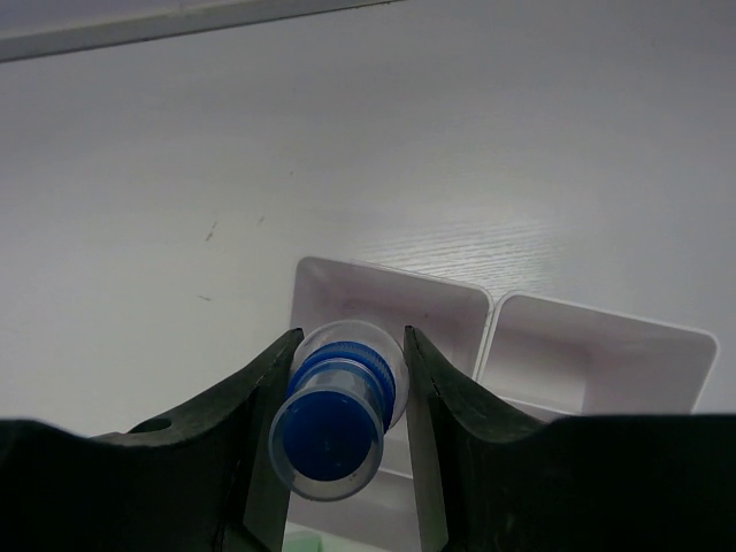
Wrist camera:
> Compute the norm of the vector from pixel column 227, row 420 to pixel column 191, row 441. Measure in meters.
0.015 m
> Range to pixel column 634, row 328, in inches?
8.4 in
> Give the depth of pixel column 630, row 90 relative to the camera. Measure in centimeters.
35.6 cm
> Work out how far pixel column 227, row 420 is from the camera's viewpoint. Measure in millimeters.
76 mm
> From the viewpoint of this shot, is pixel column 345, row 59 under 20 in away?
yes
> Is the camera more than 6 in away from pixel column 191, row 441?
no
